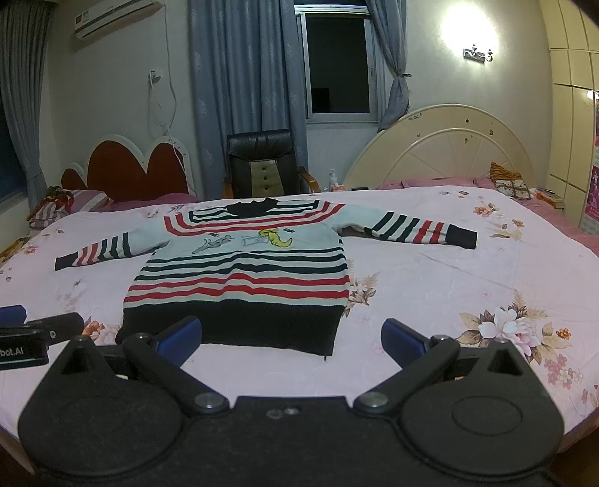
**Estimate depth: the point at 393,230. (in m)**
About 0.546 m from the camera.

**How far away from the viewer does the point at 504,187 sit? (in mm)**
Its depth is about 1729 mm.

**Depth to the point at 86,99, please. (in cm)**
157.0 cm.

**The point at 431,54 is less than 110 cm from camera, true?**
No

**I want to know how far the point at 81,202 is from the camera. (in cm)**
Roughly 151.0 cm.

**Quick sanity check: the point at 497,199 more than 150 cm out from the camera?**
No

